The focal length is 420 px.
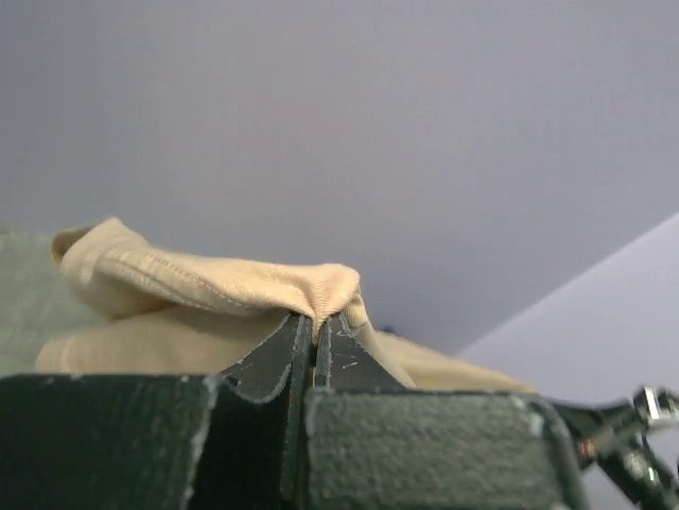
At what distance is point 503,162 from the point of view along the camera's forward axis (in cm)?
69.3

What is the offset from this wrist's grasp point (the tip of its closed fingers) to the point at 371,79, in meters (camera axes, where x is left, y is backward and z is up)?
(-0.052, -0.417, 0.262)

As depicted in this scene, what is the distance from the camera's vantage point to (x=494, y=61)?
22.45 inches

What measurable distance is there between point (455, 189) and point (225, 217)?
399 millimetres

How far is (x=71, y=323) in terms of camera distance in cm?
60.3

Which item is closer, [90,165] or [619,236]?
[90,165]

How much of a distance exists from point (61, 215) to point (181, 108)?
0.286 meters

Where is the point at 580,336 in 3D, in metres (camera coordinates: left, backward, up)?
(-0.517, -0.876, -0.167)

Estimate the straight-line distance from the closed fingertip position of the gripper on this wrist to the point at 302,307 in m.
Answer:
0.020

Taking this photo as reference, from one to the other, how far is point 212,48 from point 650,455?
708mm

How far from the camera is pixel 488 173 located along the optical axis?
70.6 centimetres

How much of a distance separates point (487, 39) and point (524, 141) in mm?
189

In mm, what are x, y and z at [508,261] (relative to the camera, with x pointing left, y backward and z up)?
(-362, -878, -9)

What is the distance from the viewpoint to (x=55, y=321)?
1.936 ft

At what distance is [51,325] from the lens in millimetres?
583

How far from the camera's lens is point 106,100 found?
1.786 ft

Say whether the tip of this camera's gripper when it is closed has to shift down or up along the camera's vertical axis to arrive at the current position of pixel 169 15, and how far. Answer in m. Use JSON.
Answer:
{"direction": "up", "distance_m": 0.303}

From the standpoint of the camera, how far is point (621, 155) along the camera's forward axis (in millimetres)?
712

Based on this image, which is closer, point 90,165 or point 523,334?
point 90,165

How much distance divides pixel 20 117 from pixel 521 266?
0.911 m

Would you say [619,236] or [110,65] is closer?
[110,65]

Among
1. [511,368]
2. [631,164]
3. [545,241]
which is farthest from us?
[511,368]

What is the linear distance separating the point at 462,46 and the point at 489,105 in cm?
10.5

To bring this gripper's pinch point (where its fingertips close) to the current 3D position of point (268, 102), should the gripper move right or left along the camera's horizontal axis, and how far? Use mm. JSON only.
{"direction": "left", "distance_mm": 89}

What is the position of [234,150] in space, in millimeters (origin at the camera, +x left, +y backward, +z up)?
(153, -618, 160)

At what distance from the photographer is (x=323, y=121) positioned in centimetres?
60.2

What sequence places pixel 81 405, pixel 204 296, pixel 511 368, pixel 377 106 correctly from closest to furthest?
1. pixel 81 405
2. pixel 204 296
3. pixel 377 106
4. pixel 511 368
